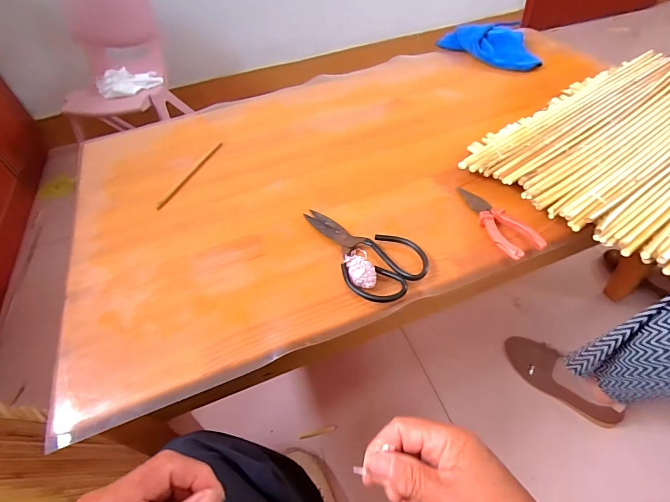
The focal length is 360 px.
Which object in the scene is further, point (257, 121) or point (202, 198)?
point (257, 121)

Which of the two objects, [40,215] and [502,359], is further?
[40,215]

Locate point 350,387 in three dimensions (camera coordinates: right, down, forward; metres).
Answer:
(0.035, 0.307, 0.818)

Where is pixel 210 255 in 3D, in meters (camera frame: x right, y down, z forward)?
(-0.174, 0.007, 0.507)

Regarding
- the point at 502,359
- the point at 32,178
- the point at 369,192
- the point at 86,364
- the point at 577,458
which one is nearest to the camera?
the point at 86,364

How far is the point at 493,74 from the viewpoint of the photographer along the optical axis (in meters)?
0.762

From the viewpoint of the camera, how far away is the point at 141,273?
1.693ft

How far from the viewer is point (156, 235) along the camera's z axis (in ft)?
1.795

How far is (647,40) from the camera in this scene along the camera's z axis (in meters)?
1.571

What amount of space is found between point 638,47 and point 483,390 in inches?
68.42

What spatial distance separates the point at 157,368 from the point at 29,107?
53.99 inches

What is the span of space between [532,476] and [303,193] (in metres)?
0.657

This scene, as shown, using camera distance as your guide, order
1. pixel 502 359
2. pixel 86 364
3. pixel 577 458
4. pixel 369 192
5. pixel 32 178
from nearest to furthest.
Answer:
1. pixel 86 364
2. pixel 369 192
3. pixel 577 458
4. pixel 502 359
5. pixel 32 178

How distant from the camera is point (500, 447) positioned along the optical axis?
69.5cm

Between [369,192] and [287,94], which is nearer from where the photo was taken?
[369,192]

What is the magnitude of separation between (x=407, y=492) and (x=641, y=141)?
2.046ft

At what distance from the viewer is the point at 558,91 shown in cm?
69.2

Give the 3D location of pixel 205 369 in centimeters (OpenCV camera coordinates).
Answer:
(-14.8, 13.4, 41.3)

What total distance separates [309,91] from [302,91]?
0.048 feet

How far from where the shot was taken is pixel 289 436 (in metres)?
0.780

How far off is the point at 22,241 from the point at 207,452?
1.273 m

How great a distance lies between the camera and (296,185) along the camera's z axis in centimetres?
59.8

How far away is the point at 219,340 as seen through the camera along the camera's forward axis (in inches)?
16.97
